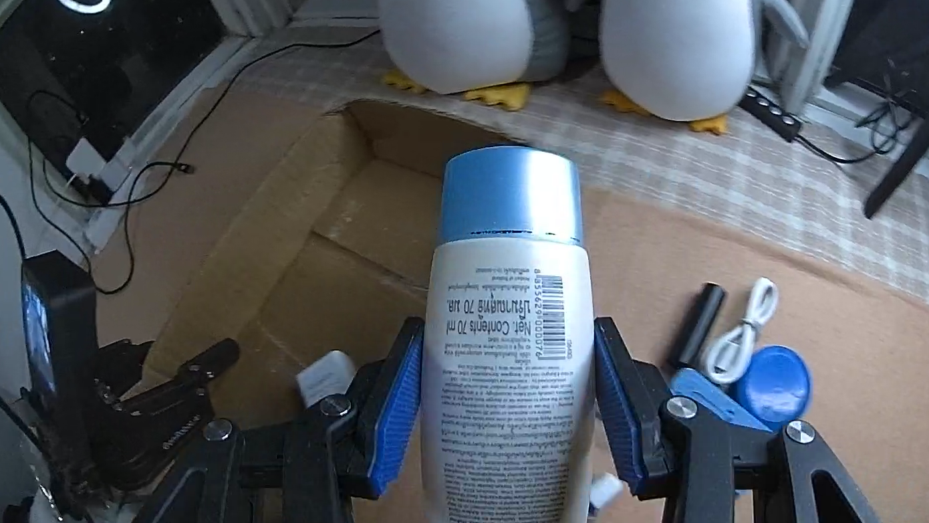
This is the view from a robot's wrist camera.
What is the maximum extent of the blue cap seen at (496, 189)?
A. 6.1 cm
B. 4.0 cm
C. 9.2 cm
B. 4.0 cm
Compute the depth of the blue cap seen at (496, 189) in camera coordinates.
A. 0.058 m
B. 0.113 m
B. 0.113 m
